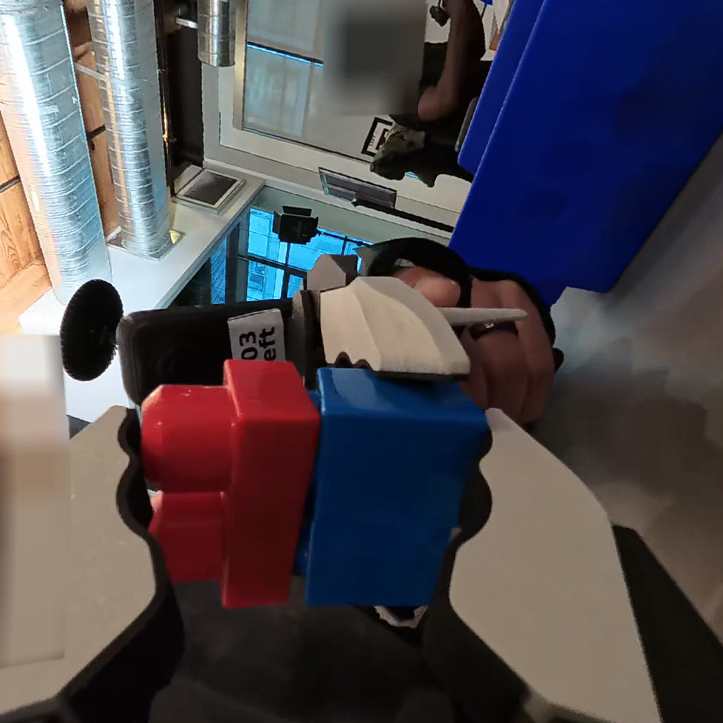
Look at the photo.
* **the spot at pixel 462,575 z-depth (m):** 0.074
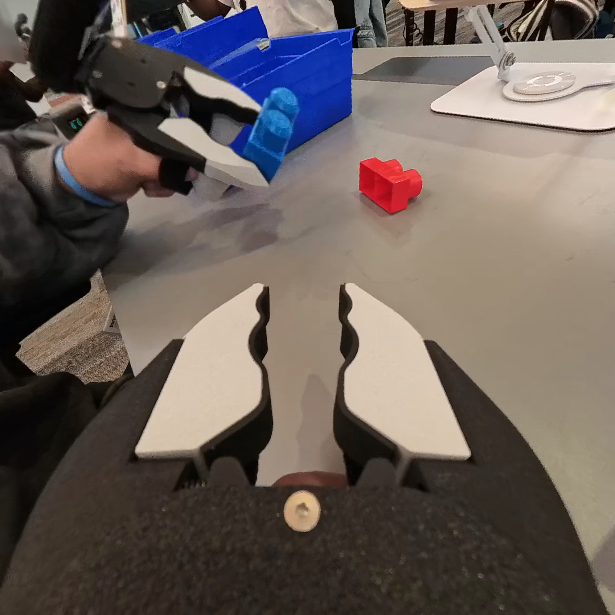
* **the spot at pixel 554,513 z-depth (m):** 0.053
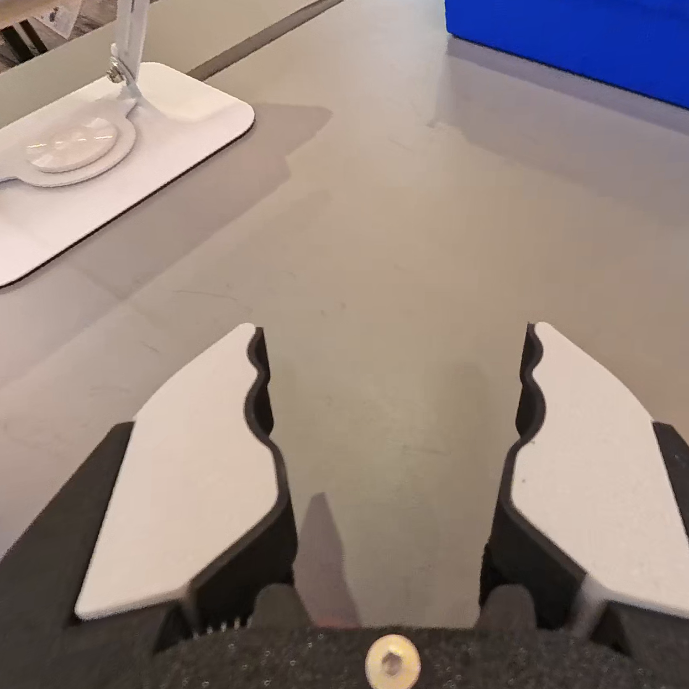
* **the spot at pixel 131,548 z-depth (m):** 0.069
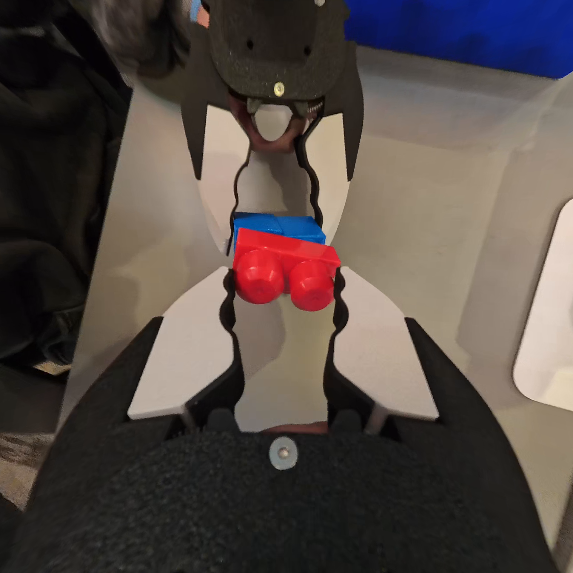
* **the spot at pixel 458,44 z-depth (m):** 0.238
